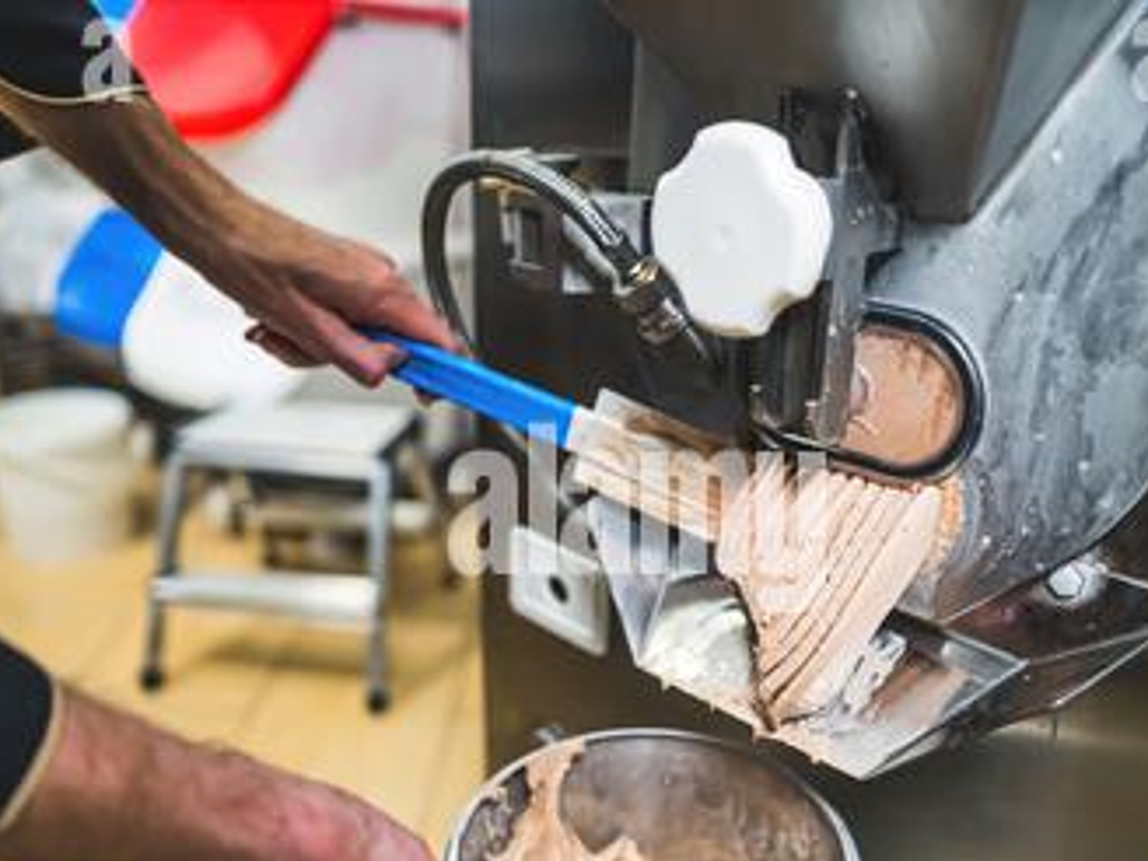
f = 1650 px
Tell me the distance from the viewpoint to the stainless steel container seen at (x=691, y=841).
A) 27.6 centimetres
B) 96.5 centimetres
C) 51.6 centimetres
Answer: B
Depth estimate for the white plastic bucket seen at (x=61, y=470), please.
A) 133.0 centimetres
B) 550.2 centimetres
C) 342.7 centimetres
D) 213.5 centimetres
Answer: D
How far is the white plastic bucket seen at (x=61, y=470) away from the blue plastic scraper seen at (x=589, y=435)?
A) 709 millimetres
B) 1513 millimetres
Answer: B
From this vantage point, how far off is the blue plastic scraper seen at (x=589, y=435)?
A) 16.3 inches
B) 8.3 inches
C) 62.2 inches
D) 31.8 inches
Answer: D
